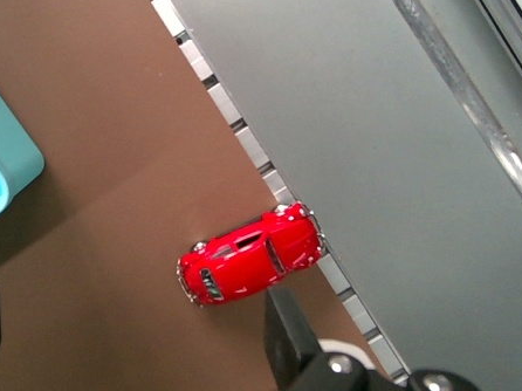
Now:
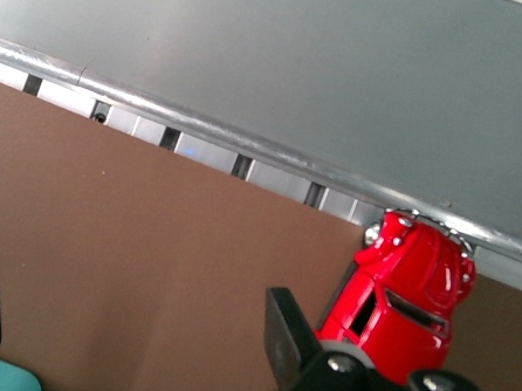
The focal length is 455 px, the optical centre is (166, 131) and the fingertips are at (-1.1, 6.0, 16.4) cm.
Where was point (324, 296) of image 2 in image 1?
[232, 224]
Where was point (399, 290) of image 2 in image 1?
[274, 242]
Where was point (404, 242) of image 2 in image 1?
[294, 221]
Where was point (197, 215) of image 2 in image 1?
[195, 134]
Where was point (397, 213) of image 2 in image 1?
[301, 206]
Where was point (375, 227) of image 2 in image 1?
[284, 206]
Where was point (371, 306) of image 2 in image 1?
[254, 240]
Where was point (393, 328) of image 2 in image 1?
[258, 258]
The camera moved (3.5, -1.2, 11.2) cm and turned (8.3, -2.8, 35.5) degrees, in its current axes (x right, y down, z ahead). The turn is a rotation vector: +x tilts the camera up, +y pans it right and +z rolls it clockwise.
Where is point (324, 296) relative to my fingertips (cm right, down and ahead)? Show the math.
Match in image 1: (232, 224)
Lens distortion: small
Without the rotation = (232, 224) rotated by (-8.3, 2.8, -35.5) degrees = (320, 226)
Disparity in y = 226 - 296 = -70 px
Pixels from centre = 226 - 131 = 95 px
Depth = (focal length × move down - pixels from centre × move ahead) / disparity = (455 × (-1.2) - 95 × 11.2) / (-70) = (-546 - 1064) / (-70) = -1610 / (-70) = 23.0 cm
Right of the camera = (x - centre x) × depth / focal length = (324 - 166) × 23.0 / 455 = 8.0 cm
Down from the camera = (y - centre y) × depth / focal length = (296 - 131) × 23.0 / 455 = 8.3 cm
Offset = (right, down, depth) - fingertips = (8.0, 8.3, 23.0) - (-1.1, 6.0, 16.4) = (9.1, 2.3, 6.6) cm
Is that point where the fingertips would close? no
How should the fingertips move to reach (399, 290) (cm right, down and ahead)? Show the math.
Match in image 1: (274, 242)
Lens distortion: small
Without the rotation = (274, 242) rotated by (-8.3, 2.8, -35.5) degrees = (368, 216)
Disparity in y = 216 - 290 = -74 px
Pixels from centre = 216 - 131 = 85 px
Depth = (focal length × move down - pixels from centre × move ahead) / disparity = (455 × (-1.2) - 85 × 11.2) / (-74) = (-546 - 952) / (-74) = -1498 / (-74) = 20.2 cm
Right of the camera = (x - centre x) × depth / focal length = (399 - 166) × 20.2 / 455 = 10.3 cm
Down from the camera = (y - centre y) × depth / focal length = (290 - 131) × 20.2 / 455 = 7.1 cm
Offset = (right, down, depth) - fingertips = (10.3, 7.1, 20.2) - (-1.1, 6.0, 16.4) = (11.4, 1.1, 3.8) cm
Is that point where the fingertips would close? no
